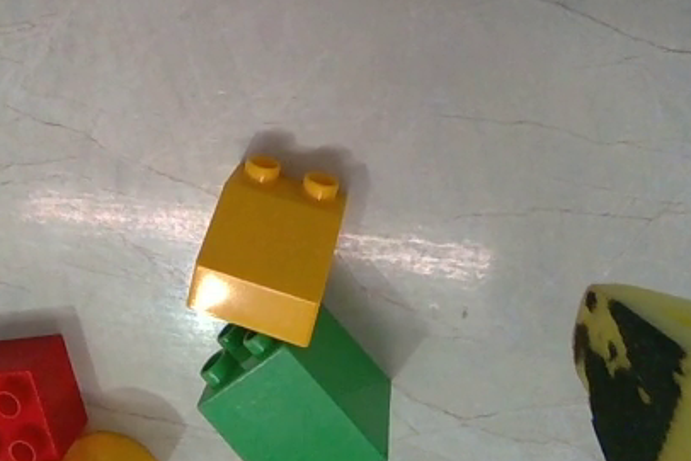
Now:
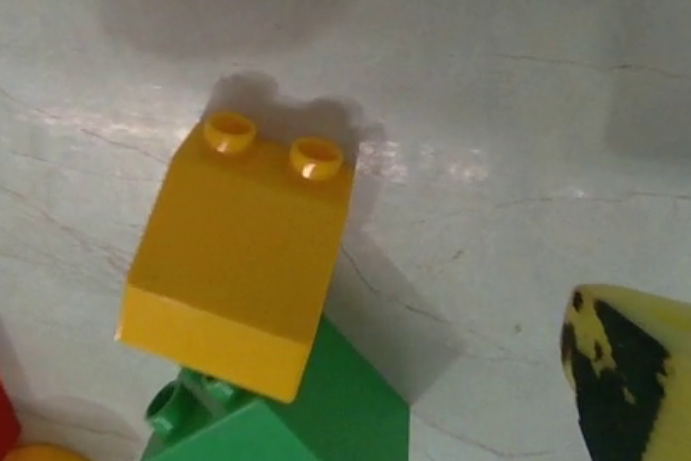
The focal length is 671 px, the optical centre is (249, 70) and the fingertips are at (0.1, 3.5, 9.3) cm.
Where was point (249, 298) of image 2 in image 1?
[277, 273]
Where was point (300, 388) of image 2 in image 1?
[312, 337]
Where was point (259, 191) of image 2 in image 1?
[283, 204]
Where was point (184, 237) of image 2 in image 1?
[233, 234]
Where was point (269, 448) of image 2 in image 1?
[292, 383]
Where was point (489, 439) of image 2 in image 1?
[450, 405]
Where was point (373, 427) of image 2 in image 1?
[364, 388]
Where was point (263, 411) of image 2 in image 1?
[287, 356]
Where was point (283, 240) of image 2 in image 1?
[299, 236]
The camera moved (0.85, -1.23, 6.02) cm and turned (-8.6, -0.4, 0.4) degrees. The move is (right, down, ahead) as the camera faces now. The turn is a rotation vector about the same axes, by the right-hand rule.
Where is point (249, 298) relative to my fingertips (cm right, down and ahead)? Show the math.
Same point in image 1: (277, 273)
Lens distortion: small
Corrected for the turn = (277, 273) rotated by (8.6, 0.4, -0.4) degrees = (282, 167)
Disparity in y = 167 - 298 = -131 px
Pixels from centre = 167 - 70 = 97 px
Depth = (focal length × move down - pixels from centre × move ahead) / disparity = (671 × (-1.23) - 97 × 6.02) / (-131) = (-825.33 - 583.94) / (-131) = -1409.27 / (-131) = 10.8 cm
Right of the camera = (x - centre x) × depth / focal length = (249 - 249) × 10.8 / 671 = 0.0 cm
Down from the camera = (y - centre y) × depth / focal length = (298 - 70) × 10.8 / 671 = 3.7 cm
Offset = (right, down, depth) - fingertips = (0.0, 3.7, 10.8) - (0.1, 3.5, 9.3) = (-0.1, 0.2, 1.5) cm
Between the fingers? maybe
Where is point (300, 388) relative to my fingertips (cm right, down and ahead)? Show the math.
Same point in image 1: (312, 337)
Lens distortion: small
Corrected for the turn = (312, 337) rotated by (8.6, 0.4, -0.4) degrees = (315, 226)
Disparity in y = 226 - 388 = -162 px
Pixels from centre = 226 - 70 = 156 px
Depth = (focal length × move down - pixels from centre × move ahead) / disparity = (671 × (-1.23) - 156 × 6.02) / (-162) = (-825.33 - 939.12) / (-162) = -1764.45 / (-162) = 10.9 cm
Right of the camera = (x - centre x) × depth / focal length = (300 - 249) × 10.9 / 671 = 0.8 cm
Down from the camera = (y - centre y) × depth / focal length = (388 - 70) × 10.9 / 671 = 5.2 cm
Offset = (right, down, depth) - fingertips = (0.8, 5.2, 10.9) - (0.1, 3.5, 9.3) = (0.7, 1.7, 1.6) cm
Between the fingers? no
